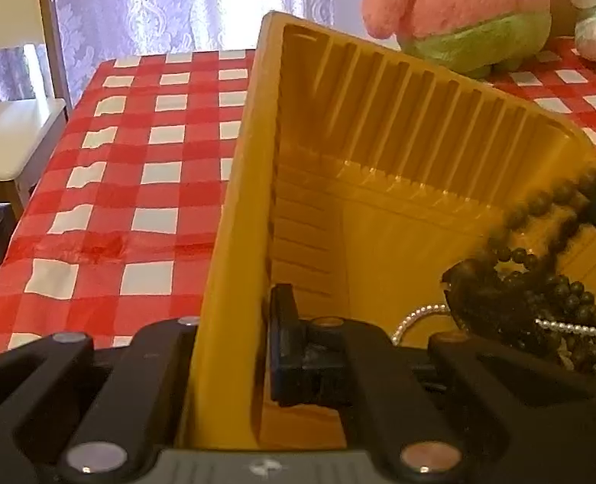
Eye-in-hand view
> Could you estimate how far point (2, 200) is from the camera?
around 105.9 cm
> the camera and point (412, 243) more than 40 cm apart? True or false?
false
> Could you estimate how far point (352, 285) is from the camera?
around 24.5 cm
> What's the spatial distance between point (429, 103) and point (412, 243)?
around 7.9 cm
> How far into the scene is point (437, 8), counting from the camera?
around 43.1 cm
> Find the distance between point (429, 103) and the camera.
around 29.9 cm
